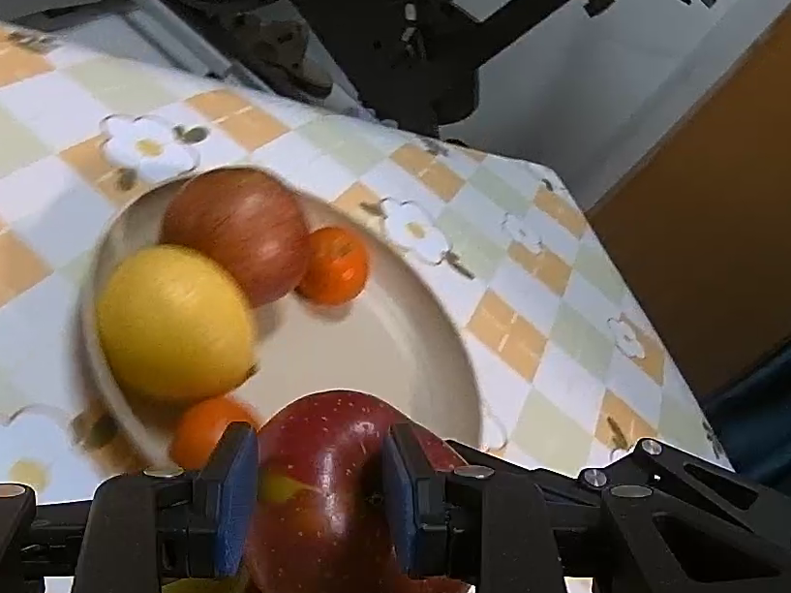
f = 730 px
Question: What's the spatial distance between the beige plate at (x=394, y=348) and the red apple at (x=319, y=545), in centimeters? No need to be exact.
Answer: Best guess: 23 cm.

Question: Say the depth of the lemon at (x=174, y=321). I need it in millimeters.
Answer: It's roughly 252 mm from the lens.

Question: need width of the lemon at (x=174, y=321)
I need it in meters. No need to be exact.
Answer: 0.06 m or so.

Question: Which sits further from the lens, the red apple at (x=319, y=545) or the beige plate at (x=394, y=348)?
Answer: The beige plate, it's more distant.

